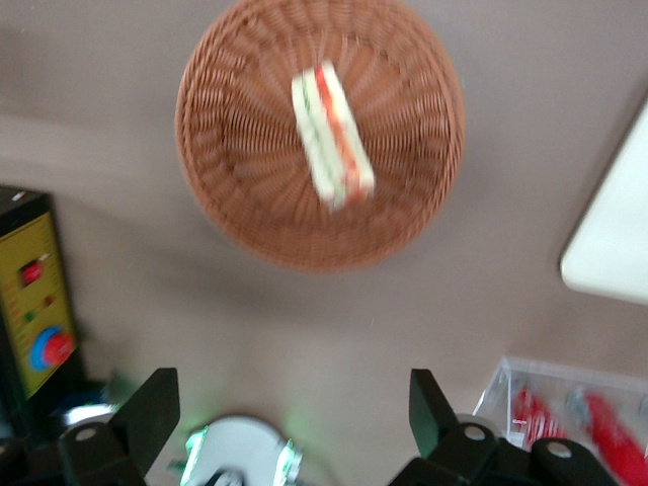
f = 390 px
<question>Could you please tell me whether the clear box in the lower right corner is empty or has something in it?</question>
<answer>It has red items in it.</answer>
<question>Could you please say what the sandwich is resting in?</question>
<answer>The round wicker basket</answer>
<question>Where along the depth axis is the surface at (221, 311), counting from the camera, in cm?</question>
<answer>57.0</answer>
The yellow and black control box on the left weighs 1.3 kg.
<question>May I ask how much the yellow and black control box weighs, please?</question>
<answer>1.3 kg</answer>
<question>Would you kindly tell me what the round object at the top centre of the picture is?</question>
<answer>A woven basket</answer>
